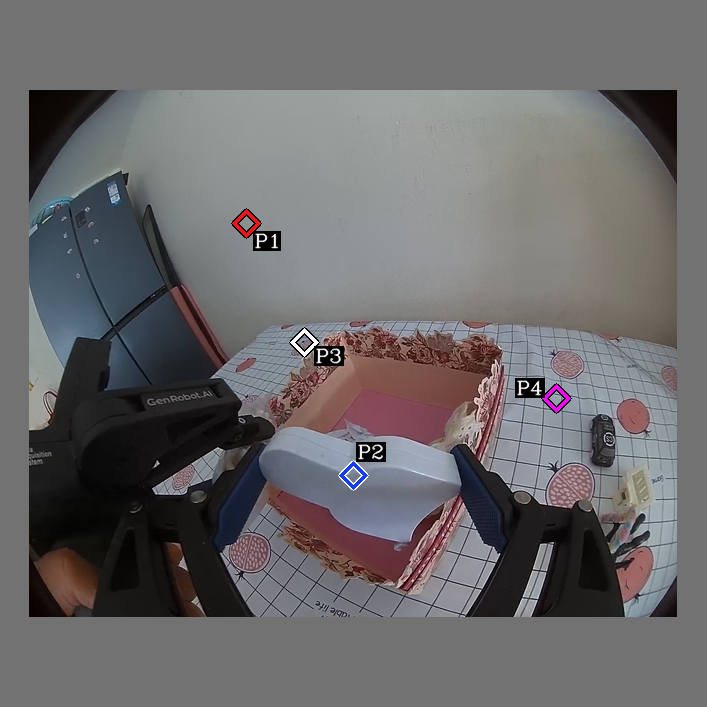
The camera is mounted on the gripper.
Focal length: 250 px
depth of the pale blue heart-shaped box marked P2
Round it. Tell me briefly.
About 9cm from the camera.

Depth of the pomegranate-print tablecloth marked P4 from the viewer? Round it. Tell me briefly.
Somewhere near 26cm.

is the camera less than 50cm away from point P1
No.

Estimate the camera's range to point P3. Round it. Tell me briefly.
Maybe 66cm.

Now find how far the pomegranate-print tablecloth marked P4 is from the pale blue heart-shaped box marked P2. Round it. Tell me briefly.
Close to 33cm.

